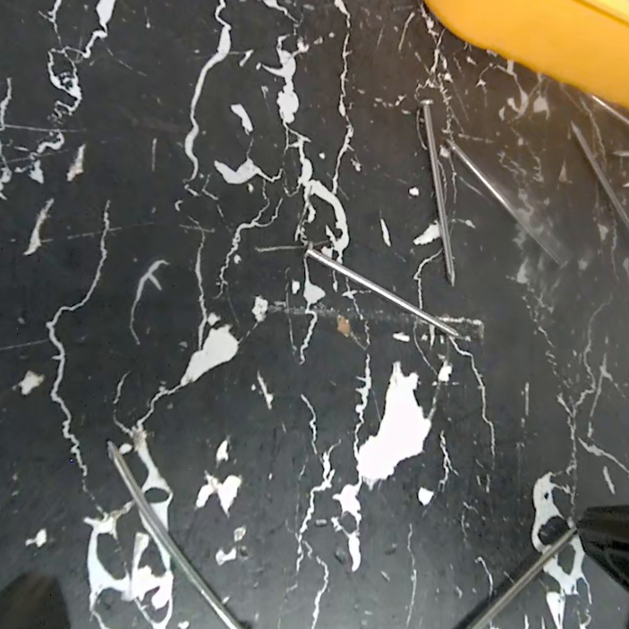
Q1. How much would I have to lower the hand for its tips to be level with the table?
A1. 11.0 cm

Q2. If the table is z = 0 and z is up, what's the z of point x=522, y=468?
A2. 0.0 cm

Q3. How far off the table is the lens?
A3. 20.6 cm

